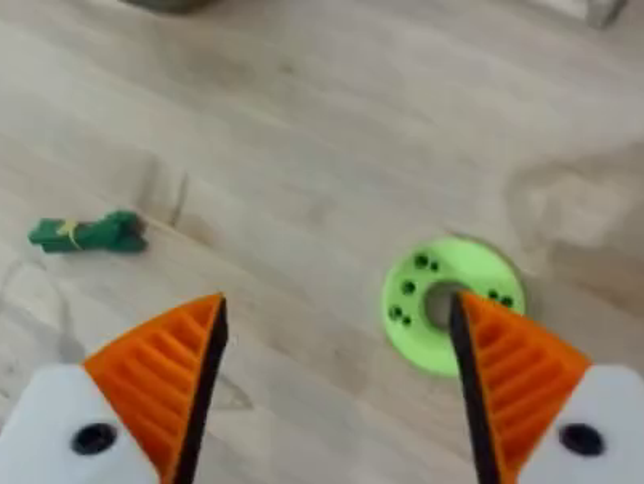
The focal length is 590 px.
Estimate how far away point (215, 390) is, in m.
0.46
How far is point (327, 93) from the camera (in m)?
0.41
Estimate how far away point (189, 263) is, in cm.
45.7
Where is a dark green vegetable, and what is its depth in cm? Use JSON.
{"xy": [90, 236], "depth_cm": 45.9}
